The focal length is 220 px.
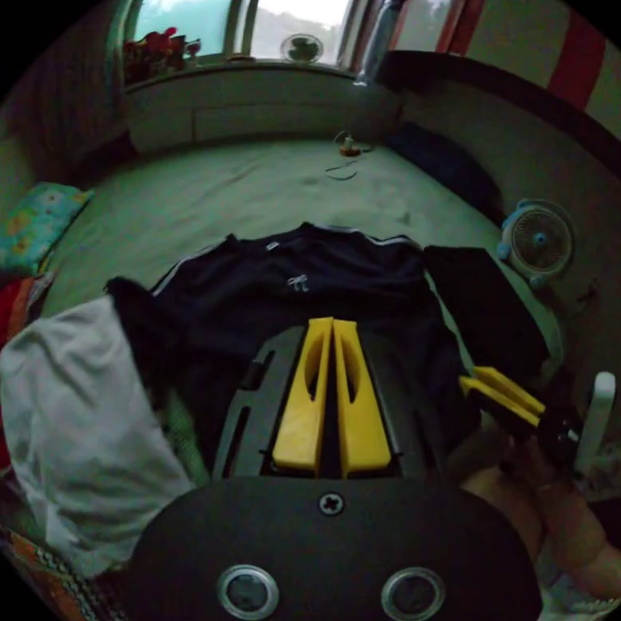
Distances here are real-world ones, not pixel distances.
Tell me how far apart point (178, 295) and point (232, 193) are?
600 mm

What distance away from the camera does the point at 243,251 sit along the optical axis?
658 millimetres

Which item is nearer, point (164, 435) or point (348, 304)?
point (164, 435)

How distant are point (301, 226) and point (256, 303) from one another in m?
0.332

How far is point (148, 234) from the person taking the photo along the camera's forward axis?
71.5cm

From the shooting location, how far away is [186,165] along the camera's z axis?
112.3 centimetres

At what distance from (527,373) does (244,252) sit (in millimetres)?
988

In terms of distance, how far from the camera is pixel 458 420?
1.410 feet

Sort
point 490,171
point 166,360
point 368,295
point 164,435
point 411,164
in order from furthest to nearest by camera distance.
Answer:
point 411,164, point 490,171, point 368,295, point 166,360, point 164,435

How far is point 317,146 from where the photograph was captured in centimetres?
144.2

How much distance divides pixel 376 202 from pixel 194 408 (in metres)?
1.070

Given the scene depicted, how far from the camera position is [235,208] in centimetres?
83.7

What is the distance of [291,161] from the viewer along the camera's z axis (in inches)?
47.59

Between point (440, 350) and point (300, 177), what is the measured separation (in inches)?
41.34

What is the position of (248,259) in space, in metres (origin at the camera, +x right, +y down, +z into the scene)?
(-0.181, -0.151, 0.644)

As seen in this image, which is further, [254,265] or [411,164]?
[411,164]

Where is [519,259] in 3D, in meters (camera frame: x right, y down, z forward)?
(1.026, -0.290, 0.799)

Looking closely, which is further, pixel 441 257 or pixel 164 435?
pixel 441 257

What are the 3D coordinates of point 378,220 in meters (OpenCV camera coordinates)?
(0.278, -0.386, 0.885)

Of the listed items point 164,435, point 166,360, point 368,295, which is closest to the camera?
point 164,435

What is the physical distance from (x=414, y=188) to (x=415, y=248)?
74.2 cm

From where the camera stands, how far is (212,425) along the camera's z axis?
400 millimetres

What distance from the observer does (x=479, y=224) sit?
1075 mm
